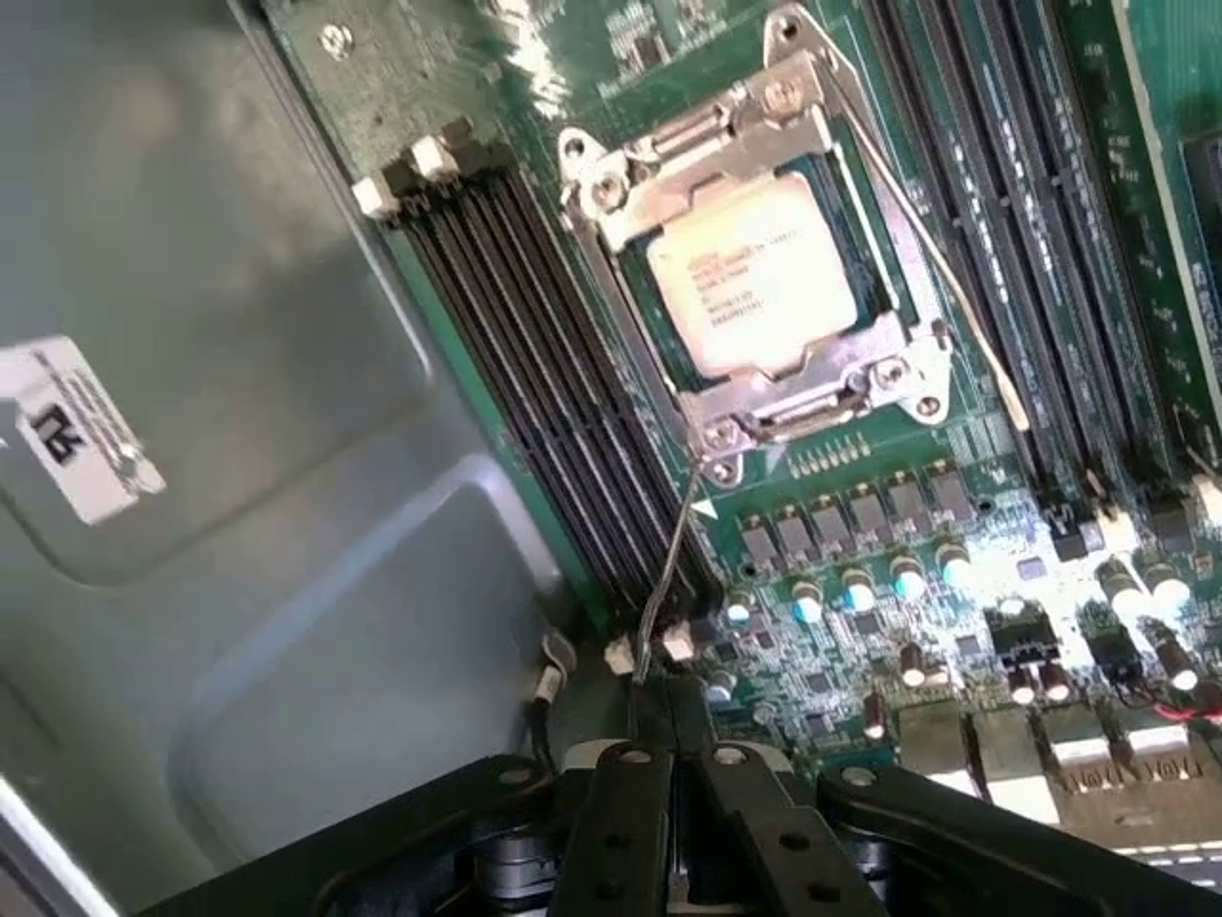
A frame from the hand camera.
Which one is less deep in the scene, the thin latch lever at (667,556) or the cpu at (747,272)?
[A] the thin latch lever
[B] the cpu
[B]
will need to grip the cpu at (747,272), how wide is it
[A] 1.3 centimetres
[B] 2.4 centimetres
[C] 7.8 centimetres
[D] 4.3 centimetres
[D]
